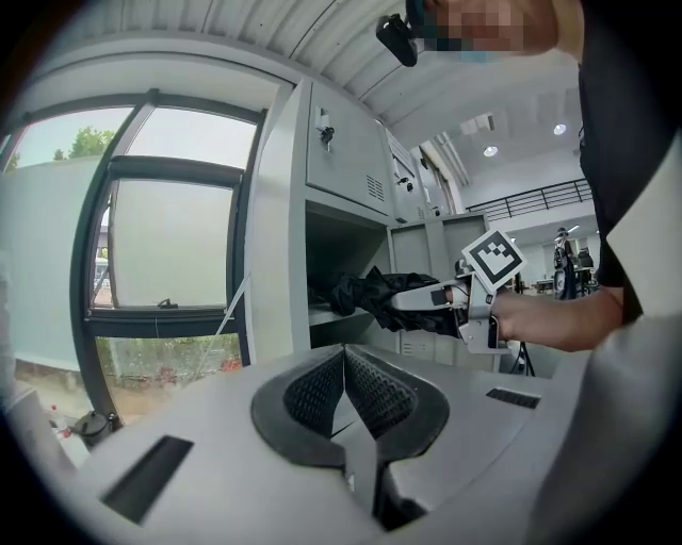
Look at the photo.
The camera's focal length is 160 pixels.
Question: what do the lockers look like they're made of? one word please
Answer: metal

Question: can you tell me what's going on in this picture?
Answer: a person wearing a gripper device on their arm is reaching toward an open locker with some crumpled black material, seen through a fisheye camera with another gripper's jaws in front.

Question: Identify whichever of the spot at (x=223, y=286) and the point at pixel (x=369, y=294) lies farther from the camera. Reply in plain English.
Answer: Probably the spot at (x=223, y=286).

Question: What's the distance from my viewpoint to the spot at (x=346, y=251)? Reply in plain English.
Answer: It's roughly 57.2cm from the lens.

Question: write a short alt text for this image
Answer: fisheye view of a hand-worn gripper holding dark fabric-like material at an open grey locker beside a window.

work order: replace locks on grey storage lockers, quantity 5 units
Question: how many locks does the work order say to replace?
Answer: 5 units

